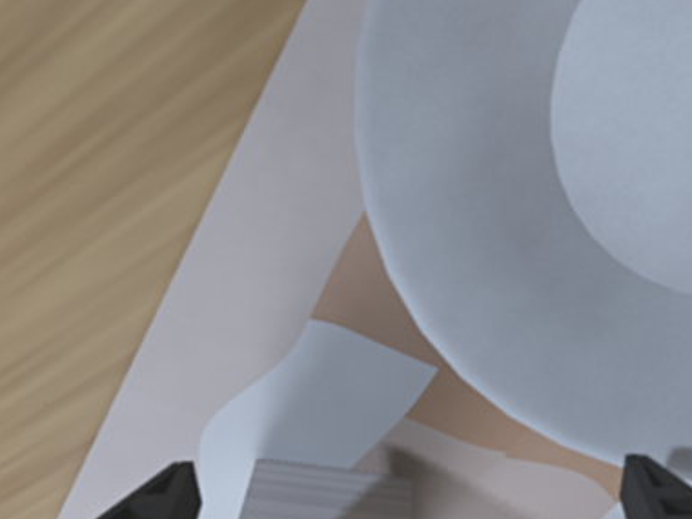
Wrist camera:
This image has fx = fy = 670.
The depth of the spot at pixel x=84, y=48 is 0.13 m.
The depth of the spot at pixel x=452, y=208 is 0.12 m.
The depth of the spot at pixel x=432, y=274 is 0.13 m.
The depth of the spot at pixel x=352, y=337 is 0.16 m.
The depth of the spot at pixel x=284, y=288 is 0.15 m.
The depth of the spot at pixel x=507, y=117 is 0.12 m.
